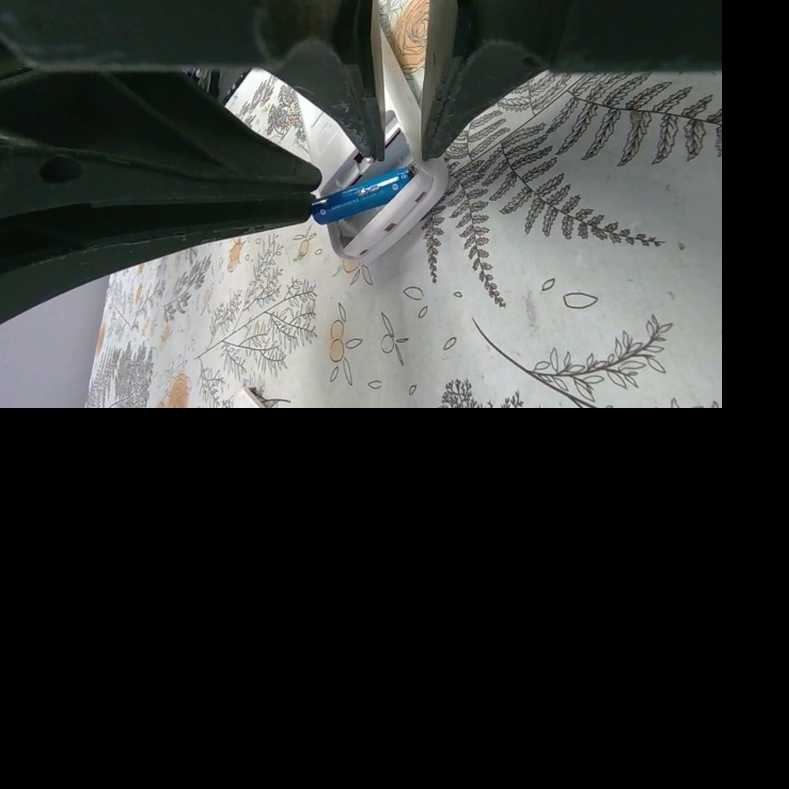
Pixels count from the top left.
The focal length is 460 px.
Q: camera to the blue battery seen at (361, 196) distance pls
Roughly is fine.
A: Approximately 16 cm.
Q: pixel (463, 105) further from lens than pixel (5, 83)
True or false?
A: False.
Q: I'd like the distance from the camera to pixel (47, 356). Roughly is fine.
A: Approximately 61 cm.
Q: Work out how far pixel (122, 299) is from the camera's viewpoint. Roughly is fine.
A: Approximately 56 cm.
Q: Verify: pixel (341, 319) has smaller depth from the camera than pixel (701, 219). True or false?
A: False.
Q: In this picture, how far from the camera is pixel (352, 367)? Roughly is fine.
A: Approximately 17 cm.
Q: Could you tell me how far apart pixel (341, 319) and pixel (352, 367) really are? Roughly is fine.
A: Approximately 2 cm.
